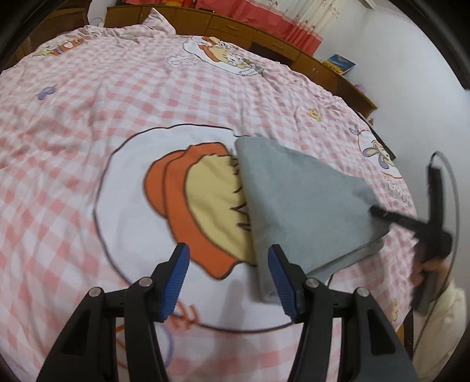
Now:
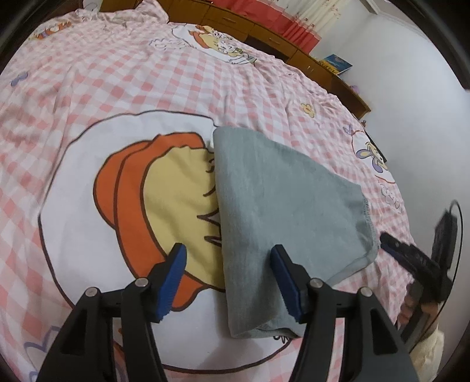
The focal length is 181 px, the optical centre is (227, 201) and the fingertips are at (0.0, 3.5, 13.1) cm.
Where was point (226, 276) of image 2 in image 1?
[255, 255]
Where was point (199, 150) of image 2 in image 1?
[225, 157]
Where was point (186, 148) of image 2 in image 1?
[215, 156]
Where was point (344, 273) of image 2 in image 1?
[354, 257]
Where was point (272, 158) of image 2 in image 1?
[285, 160]
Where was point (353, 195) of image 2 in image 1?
[360, 191]
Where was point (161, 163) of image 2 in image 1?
[197, 168]
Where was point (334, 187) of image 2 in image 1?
[341, 184]
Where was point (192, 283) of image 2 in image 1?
[228, 259]
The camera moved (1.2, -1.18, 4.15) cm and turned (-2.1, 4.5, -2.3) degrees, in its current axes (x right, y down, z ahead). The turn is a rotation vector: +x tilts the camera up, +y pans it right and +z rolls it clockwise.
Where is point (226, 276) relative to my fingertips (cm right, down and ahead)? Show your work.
Same point in image 1: (255, 255)
Lens distortion: too large to triangulate
Estimated depth ≈ 11.7 cm
Right of the camera ≈ -0.1 cm
Down from the camera ≈ 5.2 cm
Offset = (right, down, depth) − fingertips = (-0.1, 5.2, 11.7) − (0.0, 3.5, 13.1) = (-0.1, 1.7, -1.4) cm
Between the fingers? maybe
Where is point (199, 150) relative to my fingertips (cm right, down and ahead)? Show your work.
Same point in image 1: (225, 157)
Lens distortion: small
Corrected for the turn = (225, 157) rotated by (2.1, -4.5, 2.3) degrees = (213, 149)
Disparity in x = 213 − 199 = 14 px
Pixels from centre = 213 − 227 = -14 px
Depth = (focal length × move right − pixels from centre × move ahead) / disparity = (181 × 1.2 − (-14) × 4.15) / 14 = (217.2 − (-58.1)) / 14 = 275.3 / 14 = 19.7 cm
Right of the camera ≈ -3.2 cm
Down from the camera ≈ -5.7 cm
Offset = (right, down, depth) − fingertips = (-3.2, -5.7, 19.7) − (0.0, 3.5, 13.1) = (-3.2, -9.2, 6.6) cm
Between the fingers? no
